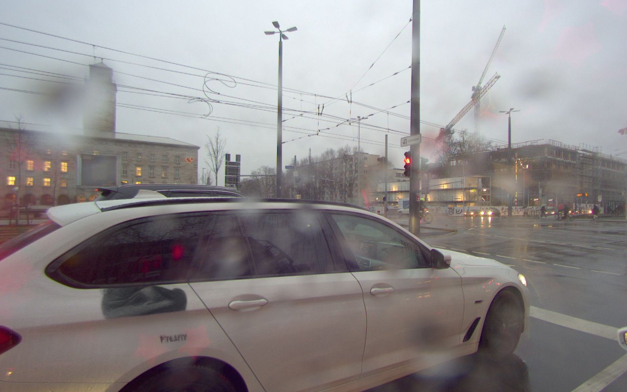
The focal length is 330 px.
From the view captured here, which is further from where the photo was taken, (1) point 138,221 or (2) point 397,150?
(2) point 397,150

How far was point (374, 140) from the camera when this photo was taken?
15.4m

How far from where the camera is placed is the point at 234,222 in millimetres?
2087

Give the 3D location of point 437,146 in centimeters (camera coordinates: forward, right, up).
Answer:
(1429, 535, 206)

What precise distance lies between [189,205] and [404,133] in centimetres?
1403

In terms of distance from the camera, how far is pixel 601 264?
24.7 ft

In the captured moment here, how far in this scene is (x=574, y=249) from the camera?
32.9ft

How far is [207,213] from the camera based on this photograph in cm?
204

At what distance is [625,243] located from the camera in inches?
452

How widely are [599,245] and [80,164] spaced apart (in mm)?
54702

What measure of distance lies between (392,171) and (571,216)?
29388 mm

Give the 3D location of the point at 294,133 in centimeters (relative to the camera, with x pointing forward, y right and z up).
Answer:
(2315, -133, 420)

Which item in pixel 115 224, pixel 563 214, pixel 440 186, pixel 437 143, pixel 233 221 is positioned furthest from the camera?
pixel 440 186

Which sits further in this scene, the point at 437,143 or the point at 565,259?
the point at 437,143

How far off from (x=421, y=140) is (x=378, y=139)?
6.28ft

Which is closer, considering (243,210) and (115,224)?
(115,224)

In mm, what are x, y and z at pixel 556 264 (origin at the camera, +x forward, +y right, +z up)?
(7614, 5624, -1525)

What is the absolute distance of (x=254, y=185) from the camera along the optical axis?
225 cm

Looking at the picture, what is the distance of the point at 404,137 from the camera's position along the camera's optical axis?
590 inches

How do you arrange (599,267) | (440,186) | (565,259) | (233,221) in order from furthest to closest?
1. (440,186)
2. (565,259)
3. (599,267)
4. (233,221)

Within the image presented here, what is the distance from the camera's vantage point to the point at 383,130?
50.1 feet

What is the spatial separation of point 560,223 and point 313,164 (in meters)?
31.6

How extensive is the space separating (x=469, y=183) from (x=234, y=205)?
270ft
